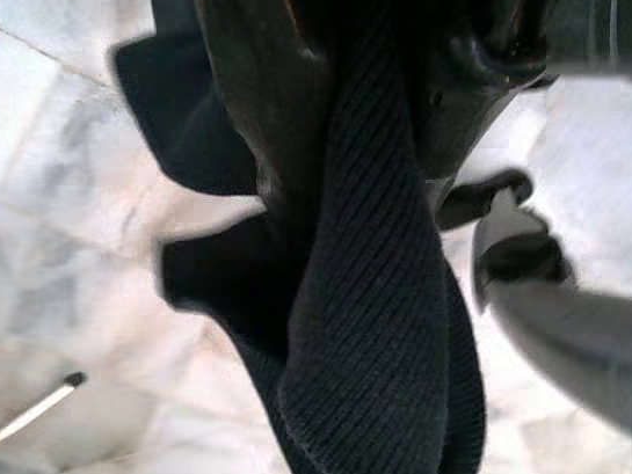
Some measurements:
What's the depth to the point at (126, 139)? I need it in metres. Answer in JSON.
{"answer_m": 0.765}
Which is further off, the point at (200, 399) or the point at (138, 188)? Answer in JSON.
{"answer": "point at (200, 399)"}
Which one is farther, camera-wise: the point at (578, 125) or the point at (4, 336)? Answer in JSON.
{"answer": "point at (4, 336)"}
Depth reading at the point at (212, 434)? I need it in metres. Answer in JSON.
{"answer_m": 0.951}
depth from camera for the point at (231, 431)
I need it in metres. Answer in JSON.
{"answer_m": 0.947}
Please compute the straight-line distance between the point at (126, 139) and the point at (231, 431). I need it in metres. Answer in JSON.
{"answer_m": 0.610}
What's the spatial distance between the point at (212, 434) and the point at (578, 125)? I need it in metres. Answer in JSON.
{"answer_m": 0.889}
